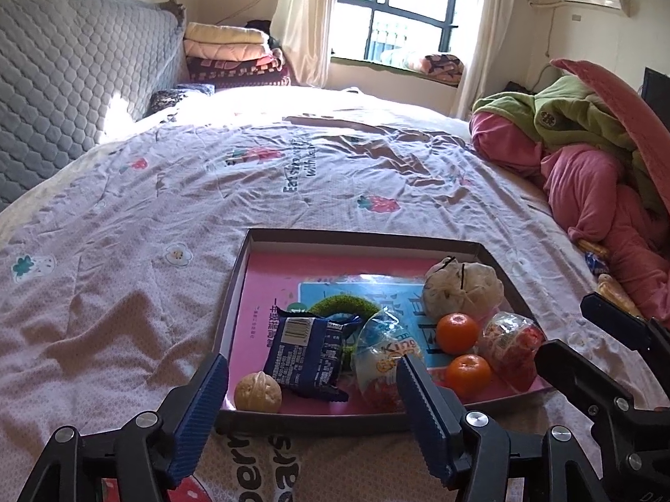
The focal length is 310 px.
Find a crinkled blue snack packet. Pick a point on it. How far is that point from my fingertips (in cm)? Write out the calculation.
Where the fingertips would meet: pixel (314, 357), depth: about 13.1 cm
Crinkled blue snack packet: pixel (304, 359), depth: about 21.3 cm
Forward = object depth - fingertip depth = 21.3 - 13.1 = 8.2 cm
Right of the fingertips: about -0.7 cm
Down from the fingertips: about 2.3 cm
Straight-line distance = sqrt(forward^2 + right^2 + down^2) = sqrt(8.2^2 + (-0.7)^2 + 2.3^2) = 8.5 cm
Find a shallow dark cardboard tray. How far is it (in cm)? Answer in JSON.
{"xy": [274, 240], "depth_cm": 35.6}
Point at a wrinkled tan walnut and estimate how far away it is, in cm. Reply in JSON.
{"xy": [258, 393], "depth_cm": 18.8}
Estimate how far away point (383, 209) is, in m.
0.47
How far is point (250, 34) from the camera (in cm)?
134.1
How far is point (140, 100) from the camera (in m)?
0.90
